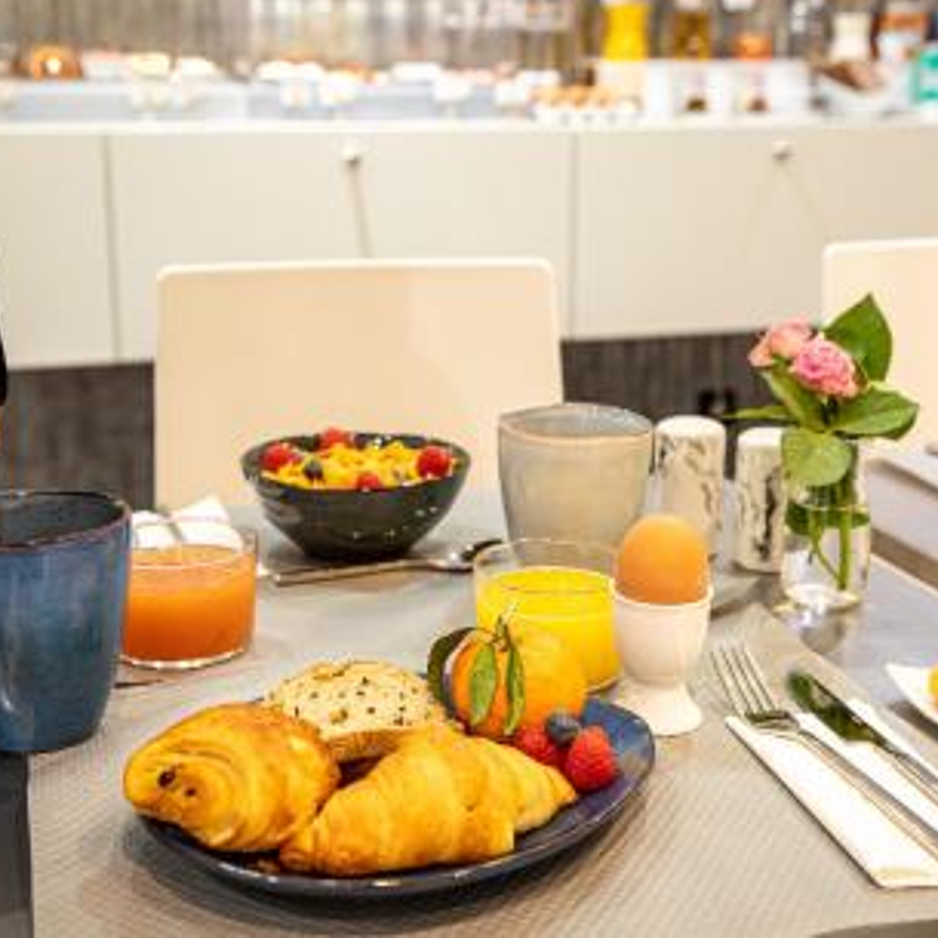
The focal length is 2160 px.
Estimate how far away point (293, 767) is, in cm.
87.9
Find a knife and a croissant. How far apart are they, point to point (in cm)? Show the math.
Knife: pixel (921, 776), depth ≈ 96.9 cm
Croissant: pixel (429, 807), depth ≈ 86.5 cm
Difference in the image plane ≈ 21.9 cm
Depth difference = 96.9 − 86.5 = 10.4 cm
Distance = √(difference in the image plane² + depth difference²) = √(21.9² + 10.4²) = 24.2 cm
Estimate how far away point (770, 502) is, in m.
1.258
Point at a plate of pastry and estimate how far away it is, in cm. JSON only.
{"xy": [370, 791], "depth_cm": 87.2}
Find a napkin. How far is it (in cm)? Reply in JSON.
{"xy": [859, 810], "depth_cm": 94.1}
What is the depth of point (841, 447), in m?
1.181
